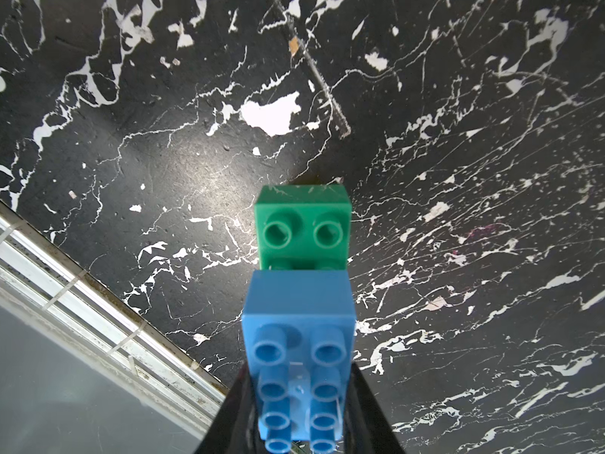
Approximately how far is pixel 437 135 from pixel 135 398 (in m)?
0.420

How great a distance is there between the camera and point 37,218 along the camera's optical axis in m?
0.213

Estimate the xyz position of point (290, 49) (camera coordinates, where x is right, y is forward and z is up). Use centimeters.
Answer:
(-0.7, 15.9, 10.3)

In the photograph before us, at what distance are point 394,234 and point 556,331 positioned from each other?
0.687 feet

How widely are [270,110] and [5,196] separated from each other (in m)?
0.225

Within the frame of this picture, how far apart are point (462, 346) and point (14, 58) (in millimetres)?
430

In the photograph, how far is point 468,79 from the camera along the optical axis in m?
0.164

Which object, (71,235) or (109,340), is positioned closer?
(71,235)

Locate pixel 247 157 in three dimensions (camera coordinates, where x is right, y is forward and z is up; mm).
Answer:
(-40, 187, 48)

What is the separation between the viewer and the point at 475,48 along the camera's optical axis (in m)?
0.157

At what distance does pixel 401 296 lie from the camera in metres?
0.240

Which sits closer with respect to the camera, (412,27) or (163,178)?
(412,27)

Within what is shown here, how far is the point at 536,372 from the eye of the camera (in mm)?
282

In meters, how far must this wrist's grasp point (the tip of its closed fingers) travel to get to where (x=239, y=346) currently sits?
0.204

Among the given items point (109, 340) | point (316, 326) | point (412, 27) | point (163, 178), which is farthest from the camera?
point (109, 340)

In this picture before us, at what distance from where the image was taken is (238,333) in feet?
0.869

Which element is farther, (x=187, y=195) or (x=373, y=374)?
(x=373, y=374)

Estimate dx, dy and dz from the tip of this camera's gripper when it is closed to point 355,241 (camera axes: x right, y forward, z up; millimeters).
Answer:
(44, 120, 40)

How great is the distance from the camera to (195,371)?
0.964ft

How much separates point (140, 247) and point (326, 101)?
19.2 centimetres

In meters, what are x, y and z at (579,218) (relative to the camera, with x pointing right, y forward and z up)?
(0.225, 0.203, 0.007)

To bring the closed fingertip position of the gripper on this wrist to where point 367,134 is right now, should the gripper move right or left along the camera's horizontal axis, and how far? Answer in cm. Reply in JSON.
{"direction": "right", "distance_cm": 4.4}

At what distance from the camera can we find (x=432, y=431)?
336 mm

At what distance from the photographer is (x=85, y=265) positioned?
233 millimetres

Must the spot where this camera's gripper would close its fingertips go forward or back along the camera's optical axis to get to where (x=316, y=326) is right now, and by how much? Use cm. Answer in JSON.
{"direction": "back", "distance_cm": 2.4}

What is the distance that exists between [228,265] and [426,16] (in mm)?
219

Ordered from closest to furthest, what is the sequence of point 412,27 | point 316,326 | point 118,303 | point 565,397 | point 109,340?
point 316,326
point 412,27
point 118,303
point 109,340
point 565,397
